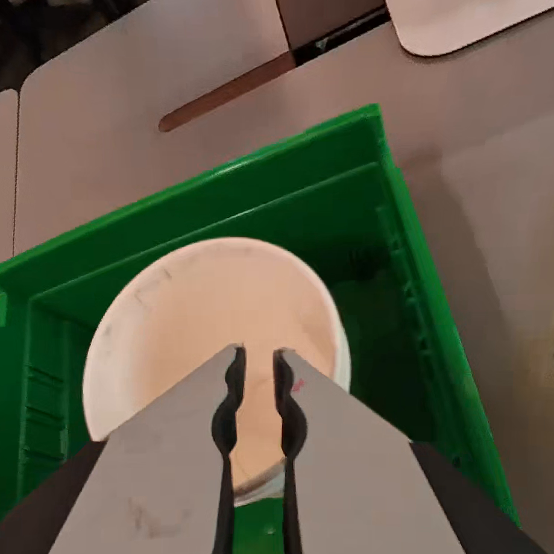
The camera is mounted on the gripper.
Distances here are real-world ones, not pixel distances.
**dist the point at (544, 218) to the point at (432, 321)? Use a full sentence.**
The real-world distance between the point at (544, 218) and the point at (432, 321) is approximately 151 mm.

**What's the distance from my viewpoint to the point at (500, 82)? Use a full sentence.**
The range from the camera to the point at (500, 82) is 337 mm.

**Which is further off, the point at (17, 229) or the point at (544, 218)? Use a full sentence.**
Depth comparison of the point at (17, 229) and the point at (544, 218): the farther is the point at (17, 229).

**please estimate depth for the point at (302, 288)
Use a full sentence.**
Looking through the camera, the point at (302, 288) is about 164 mm away.

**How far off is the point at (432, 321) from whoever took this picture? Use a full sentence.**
Measured from the camera, the point at (432, 321) is 167 mm away.

